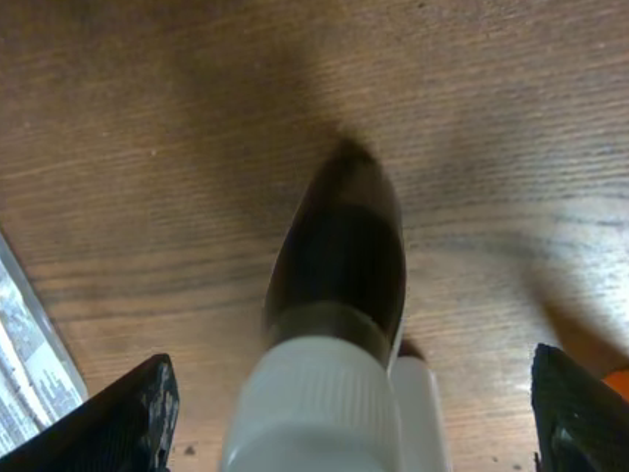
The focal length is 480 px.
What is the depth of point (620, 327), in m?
0.186
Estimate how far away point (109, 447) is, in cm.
7.0
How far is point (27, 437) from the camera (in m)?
0.173
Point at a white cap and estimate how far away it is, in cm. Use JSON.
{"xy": [315, 422], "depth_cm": 7.2}
